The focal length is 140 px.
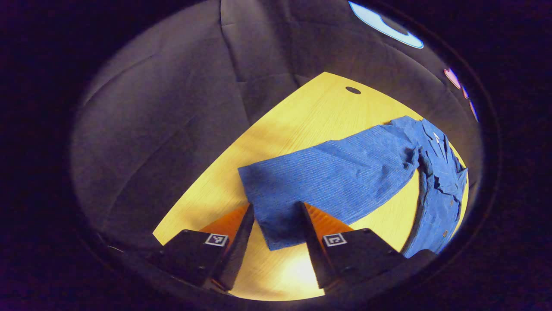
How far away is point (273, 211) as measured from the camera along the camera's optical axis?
0.145 meters

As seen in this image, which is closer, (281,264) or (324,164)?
(281,264)

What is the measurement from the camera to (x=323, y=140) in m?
0.215

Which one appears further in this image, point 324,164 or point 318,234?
point 324,164

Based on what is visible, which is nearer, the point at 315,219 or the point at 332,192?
the point at 315,219

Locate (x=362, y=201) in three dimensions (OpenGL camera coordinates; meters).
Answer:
(0.110, -0.060, -0.143)

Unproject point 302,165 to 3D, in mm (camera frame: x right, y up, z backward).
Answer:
(35, -9, -176)

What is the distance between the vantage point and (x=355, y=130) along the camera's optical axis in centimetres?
22.4

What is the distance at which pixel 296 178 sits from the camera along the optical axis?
0.167 metres

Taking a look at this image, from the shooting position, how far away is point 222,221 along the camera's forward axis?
0.311 ft

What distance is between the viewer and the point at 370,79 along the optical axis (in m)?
0.313

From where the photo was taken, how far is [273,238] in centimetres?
12.6

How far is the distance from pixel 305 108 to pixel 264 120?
0.093 metres

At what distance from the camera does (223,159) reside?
0.198 meters

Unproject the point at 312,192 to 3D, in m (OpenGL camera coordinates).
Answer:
(0.043, -0.045, -0.156)

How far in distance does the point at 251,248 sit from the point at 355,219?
0.127m

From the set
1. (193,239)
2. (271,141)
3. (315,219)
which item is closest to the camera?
(193,239)

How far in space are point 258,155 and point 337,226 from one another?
14.9cm

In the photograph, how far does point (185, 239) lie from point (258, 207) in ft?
0.315

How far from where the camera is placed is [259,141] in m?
0.214

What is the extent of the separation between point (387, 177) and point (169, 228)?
1.097ft

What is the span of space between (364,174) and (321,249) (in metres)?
0.145

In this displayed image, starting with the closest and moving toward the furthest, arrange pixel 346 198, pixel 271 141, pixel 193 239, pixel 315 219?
pixel 193 239
pixel 315 219
pixel 346 198
pixel 271 141
